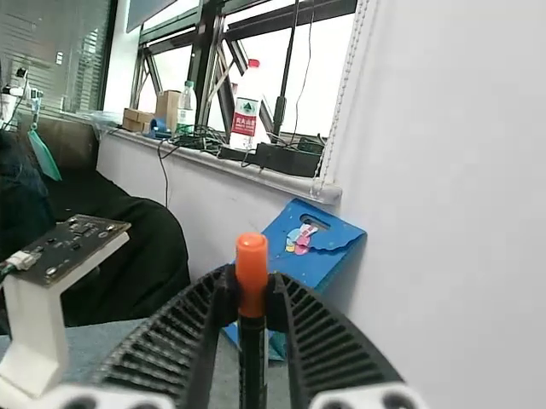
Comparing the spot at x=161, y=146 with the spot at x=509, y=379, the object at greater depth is the spot at x=161, y=146.
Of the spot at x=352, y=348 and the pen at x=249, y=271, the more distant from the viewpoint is the pen at x=249, y=271.
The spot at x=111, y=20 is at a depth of 232 centimetres.
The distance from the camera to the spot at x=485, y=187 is 47 centimetres.
